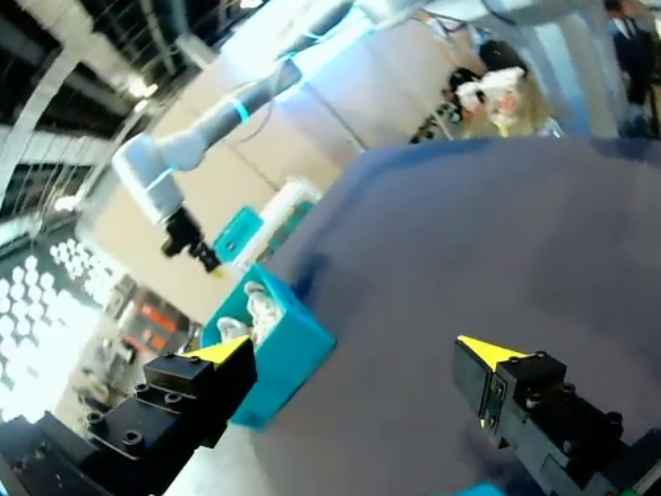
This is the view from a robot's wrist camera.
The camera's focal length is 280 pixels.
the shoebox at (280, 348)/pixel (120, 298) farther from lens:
pixel (120, 298)
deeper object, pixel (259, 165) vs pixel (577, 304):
pixel (259, 165)
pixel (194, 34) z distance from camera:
3.9 m
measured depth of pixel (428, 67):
2.3 m
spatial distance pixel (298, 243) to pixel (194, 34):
5.8 m
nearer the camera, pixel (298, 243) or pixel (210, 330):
pixel (210, 330)
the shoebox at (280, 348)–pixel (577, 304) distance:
0.5 m
